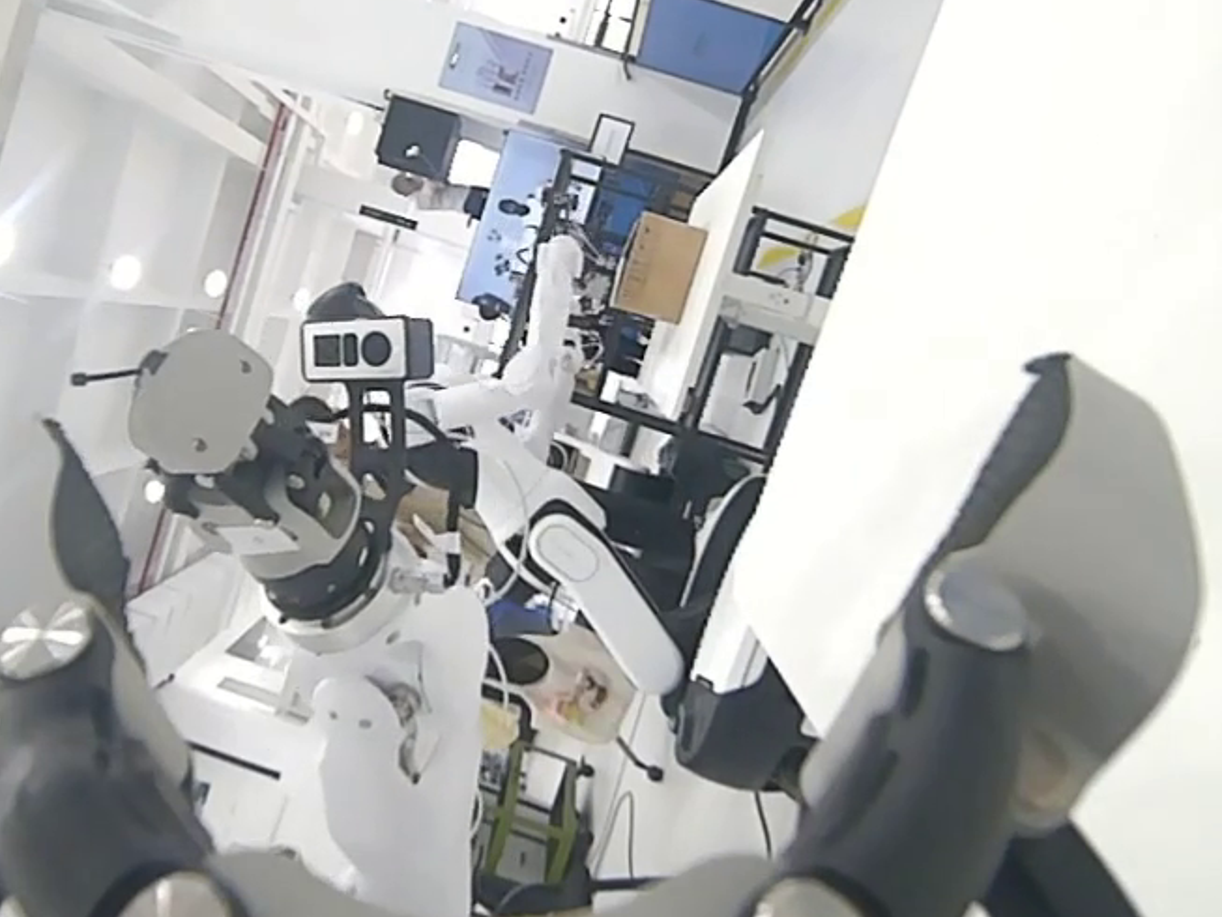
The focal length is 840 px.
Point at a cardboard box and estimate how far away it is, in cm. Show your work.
Pixel: (663, 251)
Edges: (643, 315), (675, 220)
Apparent size = √((675 − 643)² + (315 − 220)²) = 100 px
Actual size ≈ 23.3 cm
Distance from the camera = focal length × actual size / apparent size = 840 × 23.3 / 100 = 195.7 cm
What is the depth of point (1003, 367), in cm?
38.9
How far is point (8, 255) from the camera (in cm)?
337.5
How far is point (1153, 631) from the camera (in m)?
0.08
